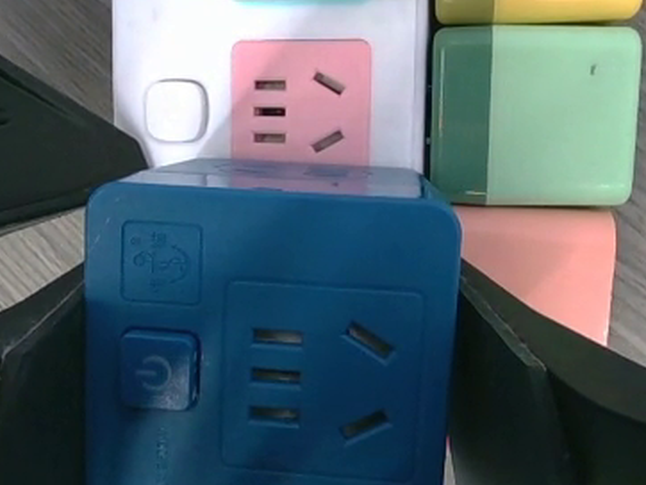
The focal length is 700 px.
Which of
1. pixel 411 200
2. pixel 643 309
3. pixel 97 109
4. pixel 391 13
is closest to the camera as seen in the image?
pixel 411 200

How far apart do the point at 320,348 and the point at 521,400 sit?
0.103 ft

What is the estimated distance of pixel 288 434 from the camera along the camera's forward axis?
0.113 m

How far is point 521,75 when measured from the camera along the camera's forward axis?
15.3 centimetres

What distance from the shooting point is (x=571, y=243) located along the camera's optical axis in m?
0.158

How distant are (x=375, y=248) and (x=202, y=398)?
37 mm

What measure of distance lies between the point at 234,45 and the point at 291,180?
55 millimetres

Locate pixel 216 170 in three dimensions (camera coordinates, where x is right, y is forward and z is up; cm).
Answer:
(-2.0, 13.3, 1.4)

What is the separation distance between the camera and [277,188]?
0.111 m

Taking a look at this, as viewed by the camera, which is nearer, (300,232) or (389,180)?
(300,232)

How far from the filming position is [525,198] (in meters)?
0.160

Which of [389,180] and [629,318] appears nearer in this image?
[389,180]

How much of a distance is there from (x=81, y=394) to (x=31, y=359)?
0.024 meters

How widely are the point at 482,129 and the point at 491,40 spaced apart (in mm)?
20

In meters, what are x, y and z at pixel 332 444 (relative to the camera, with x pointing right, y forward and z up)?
(0.001, 0.113, -0.032)

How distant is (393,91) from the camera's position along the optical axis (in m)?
0.158

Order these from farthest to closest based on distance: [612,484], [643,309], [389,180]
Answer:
[643,309] > [389,180] > [612,484]

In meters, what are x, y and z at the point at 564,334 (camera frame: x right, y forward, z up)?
(0.034, 0.101, -0.013)

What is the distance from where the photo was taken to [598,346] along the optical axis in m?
0.097

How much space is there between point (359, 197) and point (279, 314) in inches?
0.87

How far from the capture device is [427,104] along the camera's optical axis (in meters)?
0.164

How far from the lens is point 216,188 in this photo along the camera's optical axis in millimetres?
106

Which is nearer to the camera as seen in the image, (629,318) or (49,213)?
(49,213)
